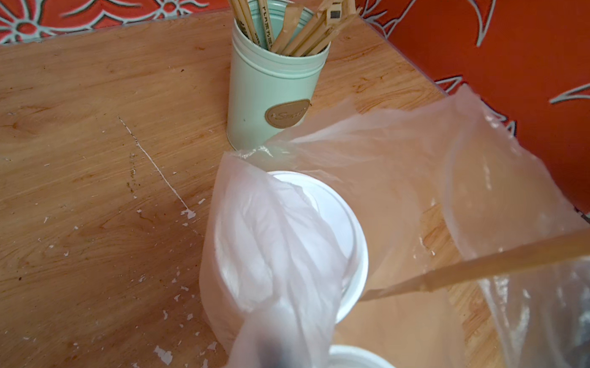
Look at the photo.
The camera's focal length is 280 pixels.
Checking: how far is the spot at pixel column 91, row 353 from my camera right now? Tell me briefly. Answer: About 23.8 centimetres.
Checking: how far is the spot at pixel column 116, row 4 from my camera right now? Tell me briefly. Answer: About 44.9 centimetres.
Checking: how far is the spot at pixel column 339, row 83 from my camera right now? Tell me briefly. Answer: About 54.2 centimetres.
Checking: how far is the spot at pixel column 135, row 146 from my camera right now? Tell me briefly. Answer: About 35.8 centimetres.
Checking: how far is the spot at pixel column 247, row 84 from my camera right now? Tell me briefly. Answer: About 30.9 centimetres.
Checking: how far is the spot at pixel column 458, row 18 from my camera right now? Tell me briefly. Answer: About 59.5 centimetres.
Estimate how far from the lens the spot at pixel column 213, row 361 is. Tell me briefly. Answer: Estimated at 26.1 centimetres.
